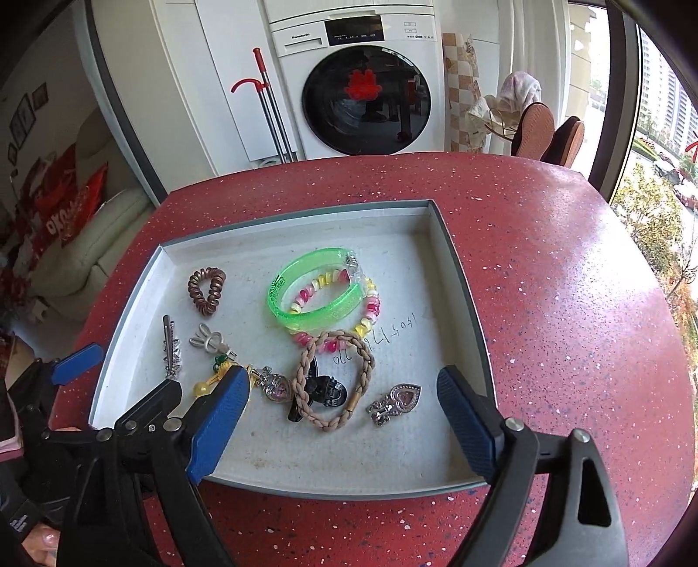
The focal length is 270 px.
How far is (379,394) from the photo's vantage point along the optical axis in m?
0.156

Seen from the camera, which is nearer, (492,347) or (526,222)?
(492,347)

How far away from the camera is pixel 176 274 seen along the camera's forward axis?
263 millimetres

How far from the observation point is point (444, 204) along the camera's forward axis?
0.855ft

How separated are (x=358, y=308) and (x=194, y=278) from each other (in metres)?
0.155

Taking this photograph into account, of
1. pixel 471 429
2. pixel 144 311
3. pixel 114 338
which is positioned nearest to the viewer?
pixel 471 429

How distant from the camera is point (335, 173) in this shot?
1.098 feet

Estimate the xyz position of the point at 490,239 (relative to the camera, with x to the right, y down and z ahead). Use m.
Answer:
(0.141, -0.055, 0.221)

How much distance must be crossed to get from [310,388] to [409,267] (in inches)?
4.86

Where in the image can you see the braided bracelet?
(336, 384)

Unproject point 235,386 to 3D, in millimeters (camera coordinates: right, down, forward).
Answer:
(-43, 36, 99)

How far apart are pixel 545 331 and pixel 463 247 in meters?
0.104

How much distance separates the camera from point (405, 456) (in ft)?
0.431

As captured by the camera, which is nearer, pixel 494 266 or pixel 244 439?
pixel 244 439

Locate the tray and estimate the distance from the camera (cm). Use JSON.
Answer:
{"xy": [463, 305], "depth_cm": 15.8}

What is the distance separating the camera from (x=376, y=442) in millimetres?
139

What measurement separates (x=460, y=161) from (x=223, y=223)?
33.1 centimetres

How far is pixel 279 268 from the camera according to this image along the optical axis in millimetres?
234

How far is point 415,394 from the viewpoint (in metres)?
0.146
